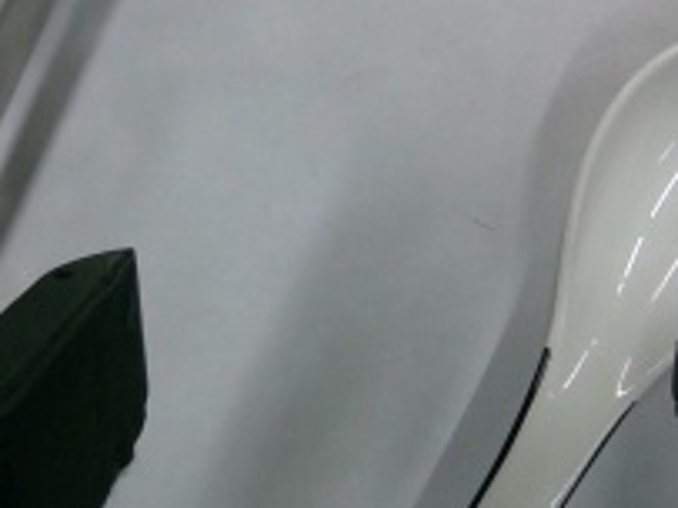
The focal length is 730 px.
So how far is the spot at pixel 592,95 from the spot at pixel 198,61? (in cm) A rough figure will do. Say it as you would aloud.
=> Eight centimetres.
Can you tell how far the spot at pixel 275,148 is from the camera? (in cm) A rough figure will do. Say it as you would aloud.
=> Fifteen centimetres.
Depth reading at the spot at pixel 402,496? (in cm) A rough figure will do. Say it as you would aloud.
=> Fifteen centimetres.
